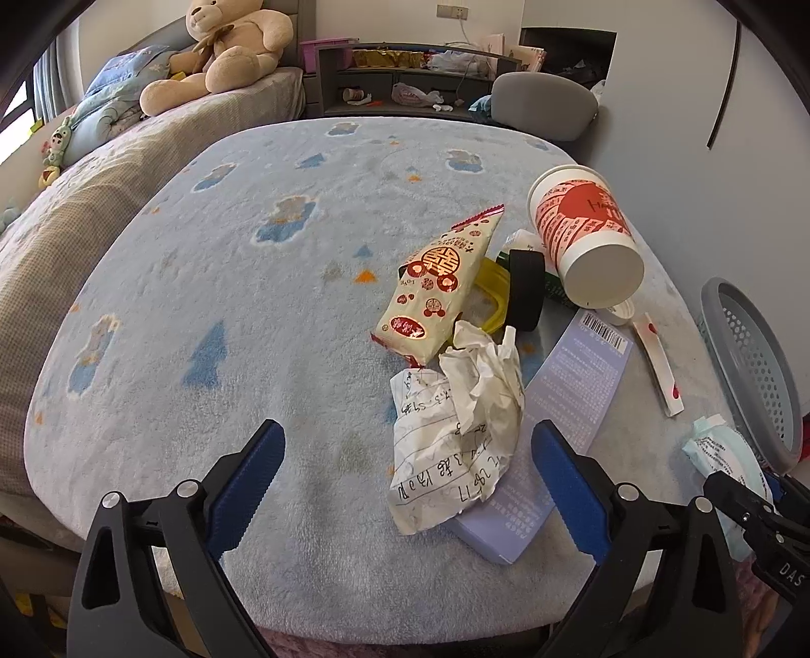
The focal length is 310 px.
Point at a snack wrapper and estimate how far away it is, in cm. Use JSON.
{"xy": [437, 275], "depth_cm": 16.8}
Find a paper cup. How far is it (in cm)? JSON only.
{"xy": [575, 213], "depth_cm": 14.9}
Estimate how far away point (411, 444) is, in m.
0.110
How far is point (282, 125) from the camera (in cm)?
45.3
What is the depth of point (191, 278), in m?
0.213
